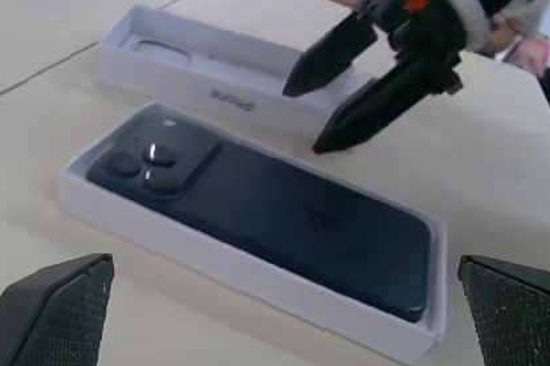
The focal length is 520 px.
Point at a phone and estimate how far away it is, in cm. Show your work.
Location: (317, 228)
Endpoints: (108, 139), (428, 276)
Size in pixels = √((428 − 108)² + (276 − 139)²) = 348 px
Real size ≈ 15.8 cm
Distance from the camera = focal length × real size ÷ size in pixels = 520 × 15.8 ÷ 348 = 23.6 cm
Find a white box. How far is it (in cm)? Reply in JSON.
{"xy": [406, 341], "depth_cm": 20.9}
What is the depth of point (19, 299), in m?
0.073
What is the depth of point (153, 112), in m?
0.271
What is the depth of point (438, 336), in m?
0.203
